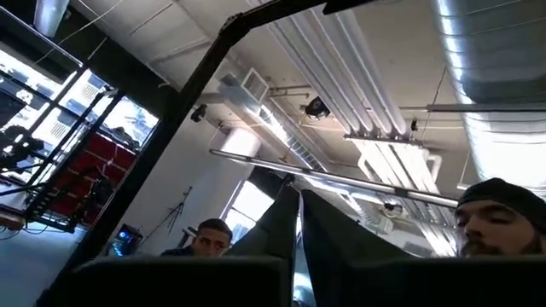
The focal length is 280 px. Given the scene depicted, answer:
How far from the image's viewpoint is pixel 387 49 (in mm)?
2039

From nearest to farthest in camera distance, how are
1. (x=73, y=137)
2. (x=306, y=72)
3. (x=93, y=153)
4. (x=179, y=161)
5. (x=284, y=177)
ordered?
(x=306, y=72)
(x=73, y=137)
(x=93, y=153)
(x=179, y=161)
(x=284, y=177)

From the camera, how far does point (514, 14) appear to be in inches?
42.83

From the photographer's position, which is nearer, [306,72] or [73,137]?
[306,72]

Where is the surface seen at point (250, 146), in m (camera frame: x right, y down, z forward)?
(-0.418, -0.164, 4.700)

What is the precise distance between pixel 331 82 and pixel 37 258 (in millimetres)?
3434

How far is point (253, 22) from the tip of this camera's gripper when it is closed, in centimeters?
67.0

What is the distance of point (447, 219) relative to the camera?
3.370 m

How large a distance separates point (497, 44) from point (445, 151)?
182.6 cm

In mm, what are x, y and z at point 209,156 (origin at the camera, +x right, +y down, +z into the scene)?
(-1179, 10, 4974)

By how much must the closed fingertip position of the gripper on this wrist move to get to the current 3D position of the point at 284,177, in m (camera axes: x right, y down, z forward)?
(0.175, 0.409, 5.311)

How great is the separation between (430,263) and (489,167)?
8.133ft

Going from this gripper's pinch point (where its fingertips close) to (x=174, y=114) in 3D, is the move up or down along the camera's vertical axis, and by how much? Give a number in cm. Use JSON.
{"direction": "up", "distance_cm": 11.9}

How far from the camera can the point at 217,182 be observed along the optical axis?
5.004 m

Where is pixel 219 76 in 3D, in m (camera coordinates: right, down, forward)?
(-0.673, -0.968, 3.357)

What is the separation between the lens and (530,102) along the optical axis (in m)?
1.393

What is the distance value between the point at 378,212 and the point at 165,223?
3549 millimetres

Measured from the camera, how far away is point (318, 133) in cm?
366.7

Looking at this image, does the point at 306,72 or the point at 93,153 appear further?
the point at 93,153

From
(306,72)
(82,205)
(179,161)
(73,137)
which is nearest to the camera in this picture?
(306,72)

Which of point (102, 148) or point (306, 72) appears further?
point (102, 148)

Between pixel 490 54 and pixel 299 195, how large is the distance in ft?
5.317

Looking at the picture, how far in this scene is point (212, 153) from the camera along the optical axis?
4.787 metres

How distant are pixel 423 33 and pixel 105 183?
2846mm

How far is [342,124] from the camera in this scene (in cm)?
256.7

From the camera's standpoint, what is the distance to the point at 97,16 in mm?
3689

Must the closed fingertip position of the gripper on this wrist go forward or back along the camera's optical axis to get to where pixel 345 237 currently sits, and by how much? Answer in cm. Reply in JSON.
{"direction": "back", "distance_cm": 4.2}
